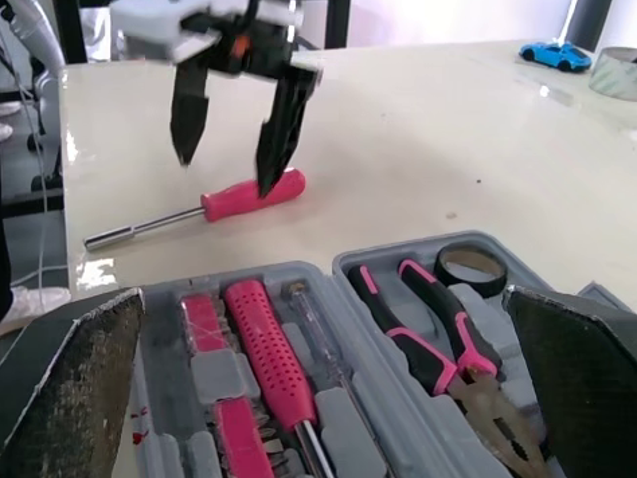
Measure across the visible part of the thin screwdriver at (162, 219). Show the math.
Real span ≈ 16.8 cm
Endpoints: (84, 240), (305, 181)
Apparent span = sqrt((305 - 84)^2 + (240 - 181)^2) = 229 px
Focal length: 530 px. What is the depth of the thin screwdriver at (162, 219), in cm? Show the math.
Distance from the camera = focal length * real span / apparent span = 530 * 16.8 / 229 = 38.9 cm
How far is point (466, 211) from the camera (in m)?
0.409
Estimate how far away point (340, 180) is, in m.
0.439
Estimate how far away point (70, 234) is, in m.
0.376
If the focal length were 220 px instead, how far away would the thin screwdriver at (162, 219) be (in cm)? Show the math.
Distance from the camera = focal length * real span / apparent span = 220 * 16.8 / 229 = 16.1 cm
